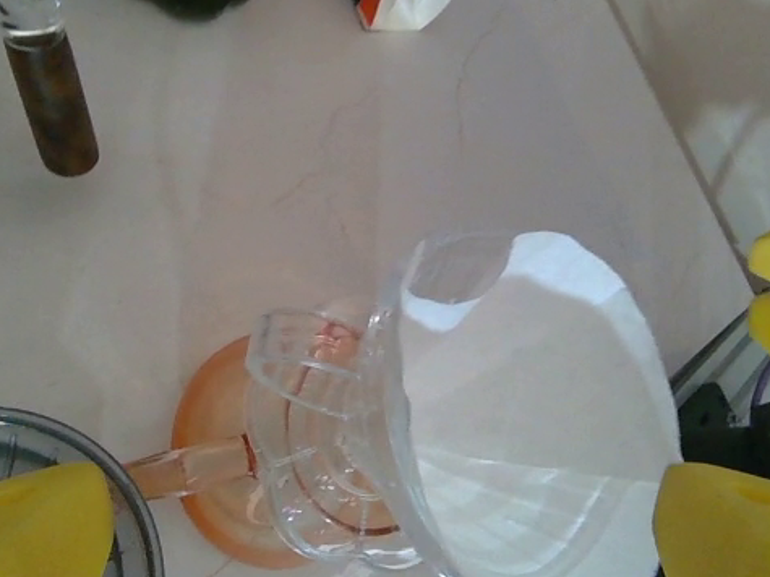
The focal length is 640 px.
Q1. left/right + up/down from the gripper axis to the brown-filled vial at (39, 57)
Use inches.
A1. Left by 4.5 inches / up by 1.6 inches

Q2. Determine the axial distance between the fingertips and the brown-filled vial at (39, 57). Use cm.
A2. 15.1 centimetres

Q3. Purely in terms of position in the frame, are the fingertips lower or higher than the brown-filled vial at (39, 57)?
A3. Lower

